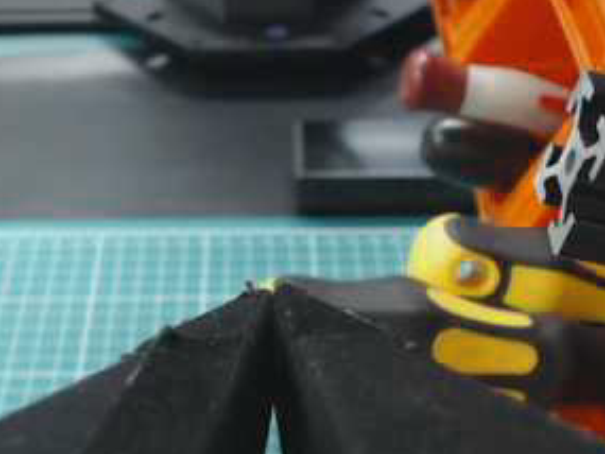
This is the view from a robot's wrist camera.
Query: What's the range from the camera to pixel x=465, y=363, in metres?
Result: 0.295 metres
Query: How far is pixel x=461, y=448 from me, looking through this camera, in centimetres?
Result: 9.3 centimetres
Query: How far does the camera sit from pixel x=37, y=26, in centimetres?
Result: 75.5 centimetres
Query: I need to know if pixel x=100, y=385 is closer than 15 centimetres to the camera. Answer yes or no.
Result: Yes
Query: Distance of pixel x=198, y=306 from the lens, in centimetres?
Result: 56.0 centimetres
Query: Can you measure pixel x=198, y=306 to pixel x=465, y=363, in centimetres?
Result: 27.6 centimetres
